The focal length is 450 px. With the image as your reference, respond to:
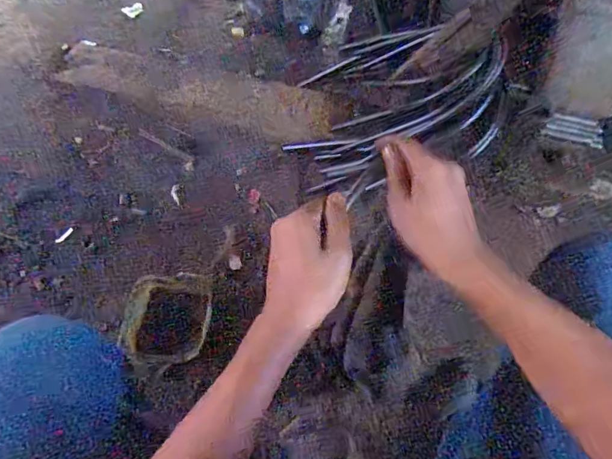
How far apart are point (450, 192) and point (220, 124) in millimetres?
709

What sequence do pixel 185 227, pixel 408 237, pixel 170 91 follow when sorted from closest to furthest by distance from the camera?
pixel 408 237 < pixel 185 227 < pixel 170 91

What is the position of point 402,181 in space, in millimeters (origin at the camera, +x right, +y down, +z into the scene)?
(83, -41, 386)

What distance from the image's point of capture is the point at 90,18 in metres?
1.139

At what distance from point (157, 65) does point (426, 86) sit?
2.051ft

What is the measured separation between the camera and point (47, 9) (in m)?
1.141

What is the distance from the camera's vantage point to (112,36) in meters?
1.114

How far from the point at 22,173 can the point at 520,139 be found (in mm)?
1061

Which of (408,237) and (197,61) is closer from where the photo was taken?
(408,237)

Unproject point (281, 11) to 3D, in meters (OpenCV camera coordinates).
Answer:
(-0.058, -0.525, 1.072)

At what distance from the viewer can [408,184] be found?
0.384m

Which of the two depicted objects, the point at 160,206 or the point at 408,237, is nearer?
the point at 408,237

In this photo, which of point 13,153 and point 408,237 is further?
point 13,153

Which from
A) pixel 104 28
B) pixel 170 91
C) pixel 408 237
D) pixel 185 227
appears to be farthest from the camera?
pixel 104 28

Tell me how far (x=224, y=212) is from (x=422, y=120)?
433 mm

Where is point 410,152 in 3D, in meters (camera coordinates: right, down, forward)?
(0.090, -0.066, 0.386)

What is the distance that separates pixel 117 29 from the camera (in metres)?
1.130

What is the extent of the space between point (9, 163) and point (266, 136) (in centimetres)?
53.6

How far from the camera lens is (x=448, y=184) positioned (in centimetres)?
37.4

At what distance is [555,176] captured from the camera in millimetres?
947

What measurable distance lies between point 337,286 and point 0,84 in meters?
1.053

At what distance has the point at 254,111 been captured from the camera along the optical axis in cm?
98.8

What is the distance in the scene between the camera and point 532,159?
0.968m
